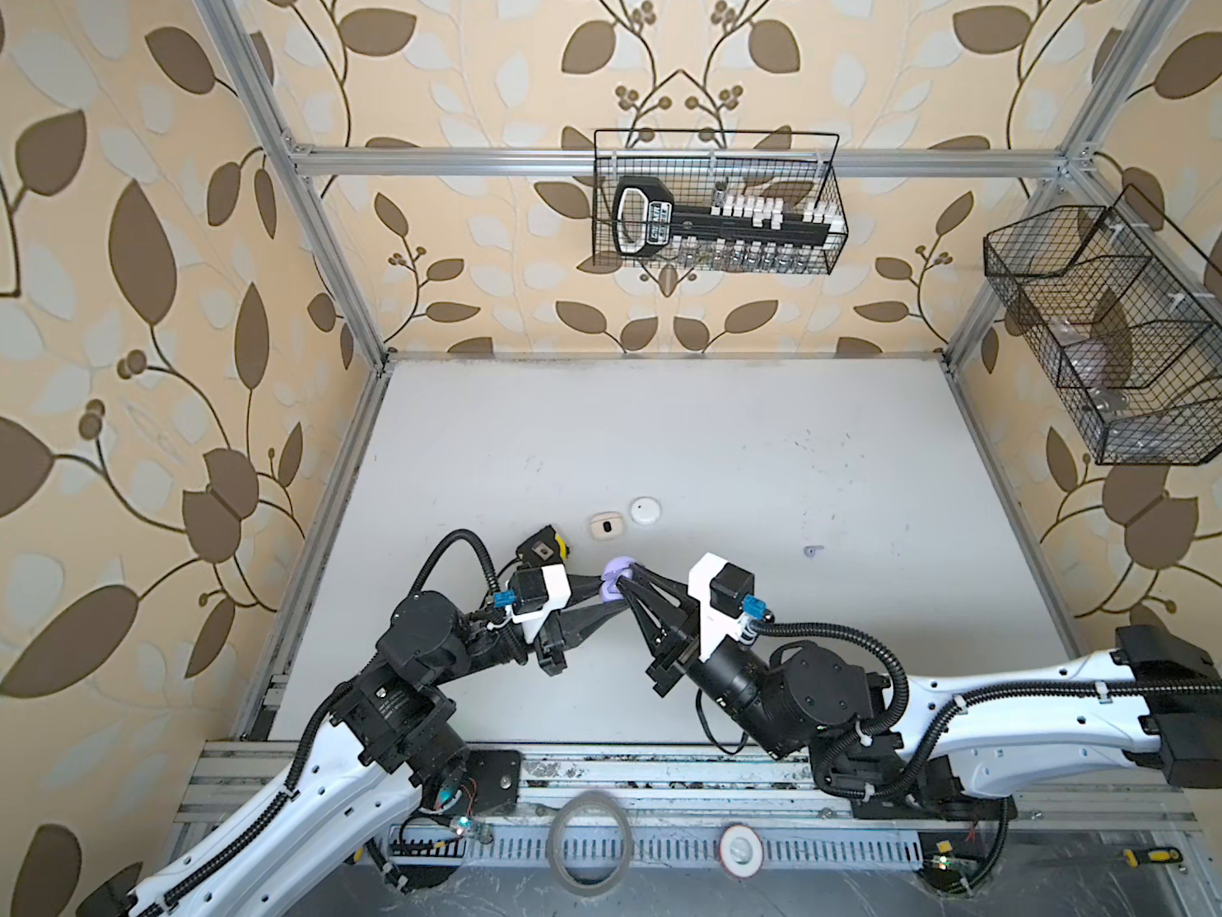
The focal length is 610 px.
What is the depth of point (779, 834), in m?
0.718
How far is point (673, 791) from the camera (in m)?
0.759
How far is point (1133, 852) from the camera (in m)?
0.696
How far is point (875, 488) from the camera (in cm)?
102.5
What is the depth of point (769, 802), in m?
0.742
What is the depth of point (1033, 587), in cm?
91.5
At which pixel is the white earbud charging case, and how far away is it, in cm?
(645, 510), 98.4 cm
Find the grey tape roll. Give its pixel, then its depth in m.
(580, 799), 0.705 m
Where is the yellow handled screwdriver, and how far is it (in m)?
(1133, 858), 0.694 m
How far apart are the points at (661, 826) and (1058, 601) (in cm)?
70.3
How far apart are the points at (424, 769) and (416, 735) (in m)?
0.125
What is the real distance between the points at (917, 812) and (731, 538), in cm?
41.2
